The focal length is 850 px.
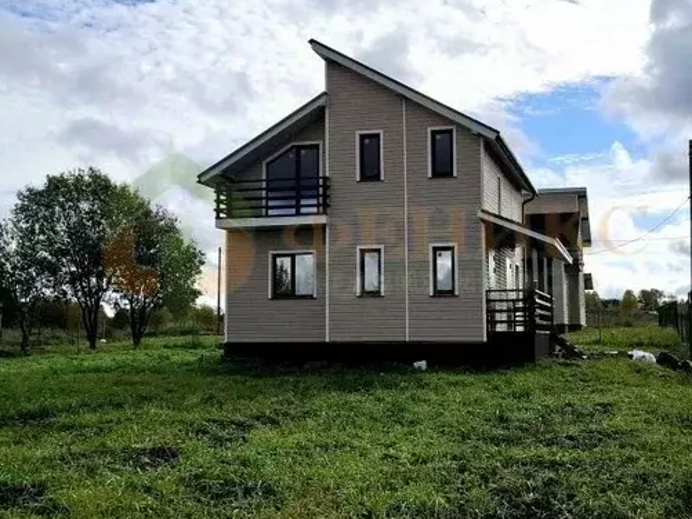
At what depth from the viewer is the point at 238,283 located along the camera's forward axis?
77.6 feet

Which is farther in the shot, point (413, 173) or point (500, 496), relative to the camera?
point (413, 173)

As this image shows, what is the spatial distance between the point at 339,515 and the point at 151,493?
202 centimetres

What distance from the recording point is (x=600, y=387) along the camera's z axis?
16573 millimetres

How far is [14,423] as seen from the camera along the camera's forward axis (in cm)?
1281

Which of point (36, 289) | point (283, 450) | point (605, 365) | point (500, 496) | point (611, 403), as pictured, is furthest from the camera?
point (36, 289)

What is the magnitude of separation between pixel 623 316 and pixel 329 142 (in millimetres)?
33131

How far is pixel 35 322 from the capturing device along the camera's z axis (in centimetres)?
4356

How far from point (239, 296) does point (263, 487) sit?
618 inches

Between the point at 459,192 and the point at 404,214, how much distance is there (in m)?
1.56

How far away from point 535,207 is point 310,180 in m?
14.2

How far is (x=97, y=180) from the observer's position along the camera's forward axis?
42.3 metres

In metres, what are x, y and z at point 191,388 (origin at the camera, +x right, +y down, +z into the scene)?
(-3.02, 2.52, 16.71)

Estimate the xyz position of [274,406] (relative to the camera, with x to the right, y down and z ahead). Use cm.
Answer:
(-119, 243, 1414)

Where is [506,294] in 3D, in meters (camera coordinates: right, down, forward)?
(4.73, 1.04, 25.10)

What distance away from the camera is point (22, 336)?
128 feet

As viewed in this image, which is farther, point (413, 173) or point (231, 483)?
point (413, 173)

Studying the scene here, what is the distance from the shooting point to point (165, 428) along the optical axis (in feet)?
38.3

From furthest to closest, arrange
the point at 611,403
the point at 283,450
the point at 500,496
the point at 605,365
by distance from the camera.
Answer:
the point at 605,365
the point at 611,403
the point at 283,450
the point at 500,496

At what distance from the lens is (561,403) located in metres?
14.1

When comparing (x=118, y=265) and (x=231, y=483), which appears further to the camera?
(x=118, y=265)

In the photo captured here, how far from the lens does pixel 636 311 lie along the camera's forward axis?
5505cm

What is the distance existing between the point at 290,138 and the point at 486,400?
37.4ft
